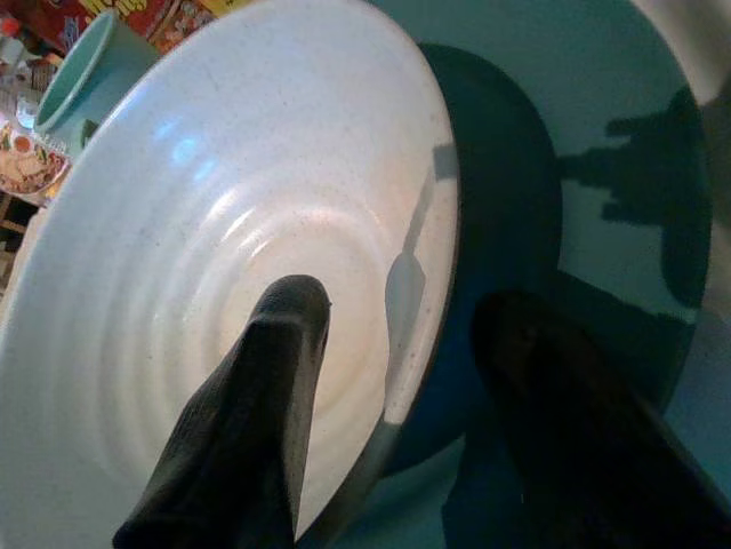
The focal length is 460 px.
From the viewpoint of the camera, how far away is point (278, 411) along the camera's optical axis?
2.54 inches

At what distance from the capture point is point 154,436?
0.163 meters

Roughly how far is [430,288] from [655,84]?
3.09 inches

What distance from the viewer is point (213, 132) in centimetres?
16.9

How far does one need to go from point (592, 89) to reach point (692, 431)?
3.19 inches

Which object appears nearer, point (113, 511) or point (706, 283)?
point (706, 283)

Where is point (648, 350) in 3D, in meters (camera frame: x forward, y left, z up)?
(0.091, -0.056, -0.016)

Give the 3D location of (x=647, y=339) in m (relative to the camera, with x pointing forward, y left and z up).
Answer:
(0.092, -0.056, -0.014)

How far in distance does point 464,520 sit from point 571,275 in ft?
0.192

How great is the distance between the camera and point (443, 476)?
0.103m

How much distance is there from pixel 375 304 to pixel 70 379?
0.117 metres

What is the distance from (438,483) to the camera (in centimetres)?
10.3

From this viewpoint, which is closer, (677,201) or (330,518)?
(330,518)

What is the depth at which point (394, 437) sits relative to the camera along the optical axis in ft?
0.242

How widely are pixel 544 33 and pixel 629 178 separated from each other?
0.175 feet

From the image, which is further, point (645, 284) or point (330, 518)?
point (645, 284)

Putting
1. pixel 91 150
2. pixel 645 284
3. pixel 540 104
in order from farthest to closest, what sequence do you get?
pixel 91 150 → pixel 540 104 → pixel 645 284

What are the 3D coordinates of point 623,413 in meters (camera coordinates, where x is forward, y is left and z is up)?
(0.063, -0.035, -0.020)

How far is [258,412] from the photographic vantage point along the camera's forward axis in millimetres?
63

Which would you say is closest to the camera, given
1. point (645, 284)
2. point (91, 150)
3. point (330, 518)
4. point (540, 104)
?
point (330, 518)

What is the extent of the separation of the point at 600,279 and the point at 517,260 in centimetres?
1.9

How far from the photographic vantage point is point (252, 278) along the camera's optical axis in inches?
6.74

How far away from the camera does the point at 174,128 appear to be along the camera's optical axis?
17.0 centimetres
